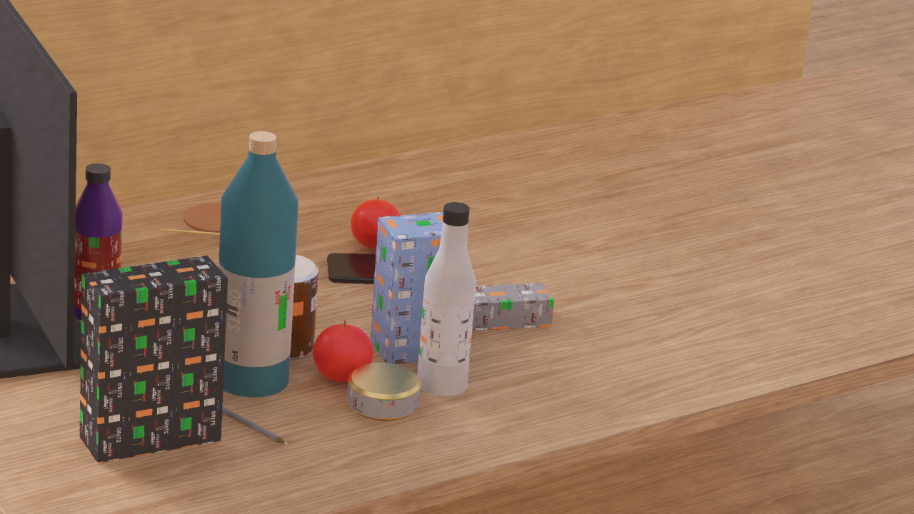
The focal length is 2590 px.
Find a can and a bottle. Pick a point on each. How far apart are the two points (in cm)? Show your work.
Can: at (383, 391), depth ≈ 297.1 cm
Bottle: at (258, 272), depth ≈ 293.8 cm
Difference across the image ≈ 19.7 cm
Depth difference = 297.1 - 293.8 = 3.3 cm
Distance = √(difference across the image² + depth difference²) = √(19.7² + 3.3²) = 20.0 cm
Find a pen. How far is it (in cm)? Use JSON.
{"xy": [252, 425], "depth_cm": 293.6}
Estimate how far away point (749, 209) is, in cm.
360.0
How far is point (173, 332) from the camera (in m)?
2.819
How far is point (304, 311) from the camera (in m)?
3.072
